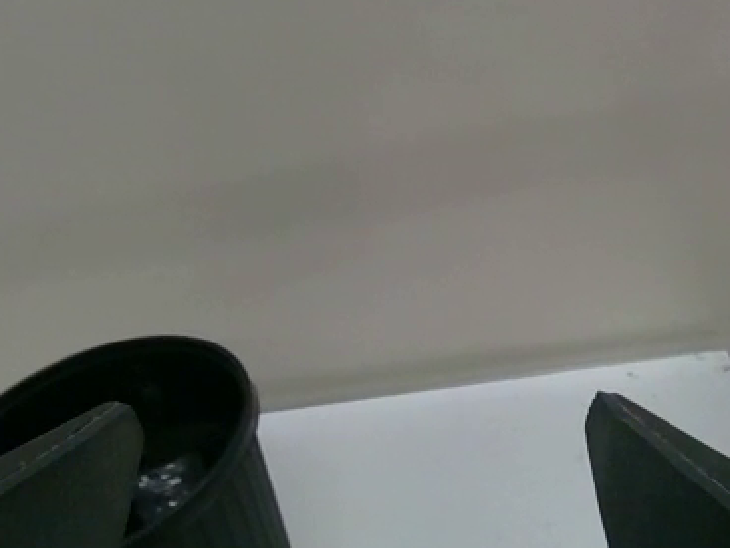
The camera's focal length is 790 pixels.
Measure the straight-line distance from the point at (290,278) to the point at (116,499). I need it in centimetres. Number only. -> 75.3
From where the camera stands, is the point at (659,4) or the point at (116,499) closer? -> point at (116,499)
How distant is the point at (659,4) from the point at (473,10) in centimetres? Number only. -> 16.8
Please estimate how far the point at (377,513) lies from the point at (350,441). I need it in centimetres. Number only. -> 11.6
